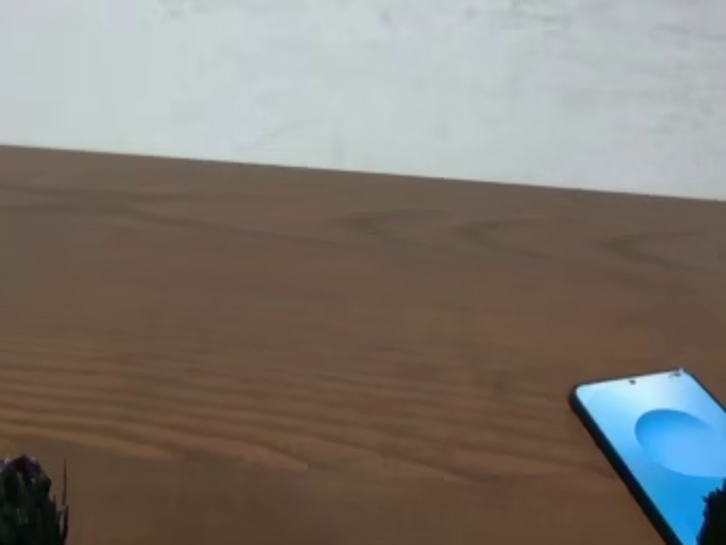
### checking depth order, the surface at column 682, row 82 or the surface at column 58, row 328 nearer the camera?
surface at column 58, row 328

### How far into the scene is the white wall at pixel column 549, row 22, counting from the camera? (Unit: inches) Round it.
22

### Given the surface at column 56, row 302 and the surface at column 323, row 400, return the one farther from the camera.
surface at column 56, row 302

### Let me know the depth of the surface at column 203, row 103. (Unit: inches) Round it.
24

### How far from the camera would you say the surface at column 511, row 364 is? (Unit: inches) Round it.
15

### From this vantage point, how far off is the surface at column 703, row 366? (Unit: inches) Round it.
16

